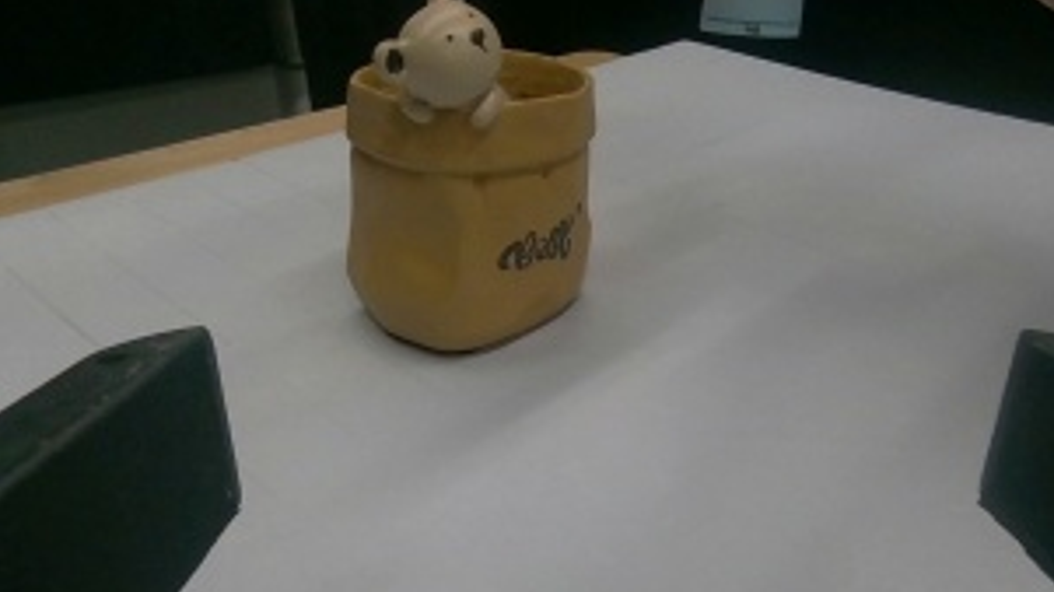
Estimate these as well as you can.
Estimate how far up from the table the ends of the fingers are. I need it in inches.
3.1 in

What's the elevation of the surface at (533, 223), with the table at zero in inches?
1.7 in

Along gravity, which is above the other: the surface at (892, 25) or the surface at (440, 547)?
the surface at (892, 25)

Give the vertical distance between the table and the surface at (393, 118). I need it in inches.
2.9 in

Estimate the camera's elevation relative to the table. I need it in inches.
5.5 in

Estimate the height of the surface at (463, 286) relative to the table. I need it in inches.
1.0 in

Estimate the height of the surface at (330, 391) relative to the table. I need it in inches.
0.0 in

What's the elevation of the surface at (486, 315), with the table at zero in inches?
0.6 in

